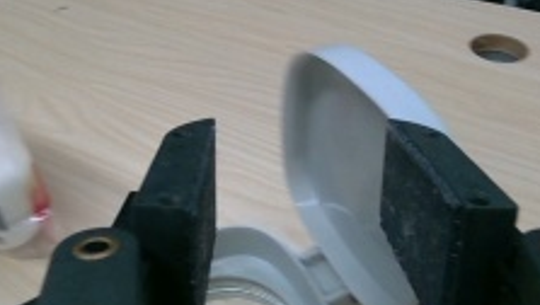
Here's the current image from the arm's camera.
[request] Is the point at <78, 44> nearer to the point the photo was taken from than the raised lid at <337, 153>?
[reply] no
